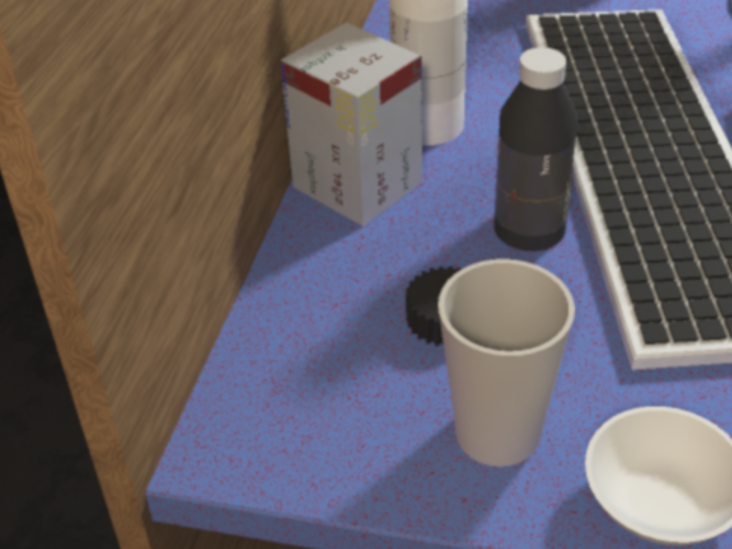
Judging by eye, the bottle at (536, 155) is 73 cm from the camera.
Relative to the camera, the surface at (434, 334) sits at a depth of 72 cm.
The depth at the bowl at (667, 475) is 64 cm.
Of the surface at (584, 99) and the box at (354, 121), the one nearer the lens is the box at (354, 121).
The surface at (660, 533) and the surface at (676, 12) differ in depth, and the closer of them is the surface at (660, 533).
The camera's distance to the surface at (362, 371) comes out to 72 cm.
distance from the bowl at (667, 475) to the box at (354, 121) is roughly 31 cm
